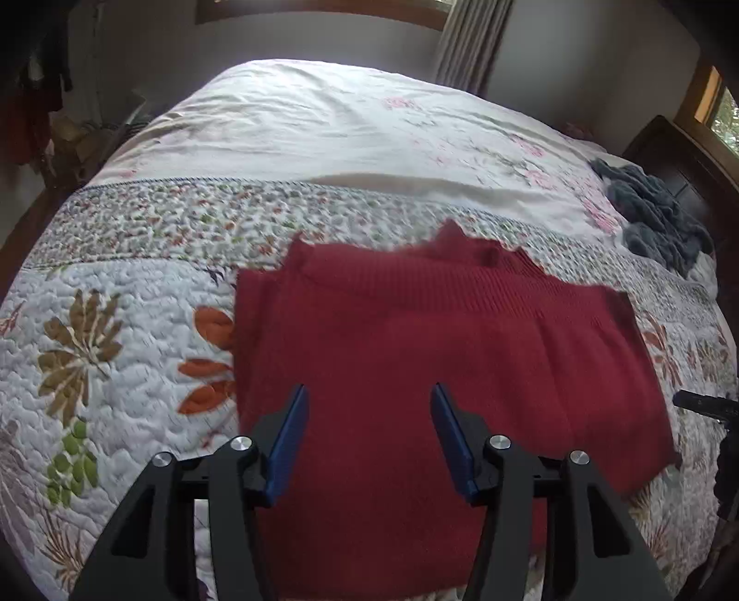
Give the depth of the spot at column 266, row 222 relative to the camera. -> Close to 27.7 centimeters.
what is distance between the dark red knitted garment @ column 415, row 346 and the white flowered sheet @ column 323, row 125 -> Close to 47.6 centimeters.
How distant is the spot at column 332, row 331 from the spot at column 266, row 222? -> Straight line: 15.5 centimeters.
